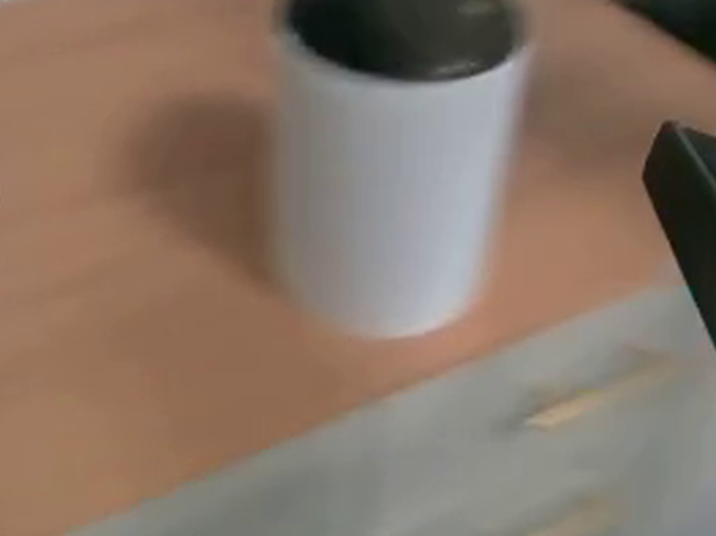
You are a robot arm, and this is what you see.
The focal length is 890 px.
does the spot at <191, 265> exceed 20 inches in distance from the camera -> yes
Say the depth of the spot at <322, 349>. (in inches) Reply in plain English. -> The camera depth at the spot at <322, 349> is 22.4 inches.
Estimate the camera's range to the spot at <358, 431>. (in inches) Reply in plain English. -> From the lens, the spot at <358, 431> is about 23.8 inches away.
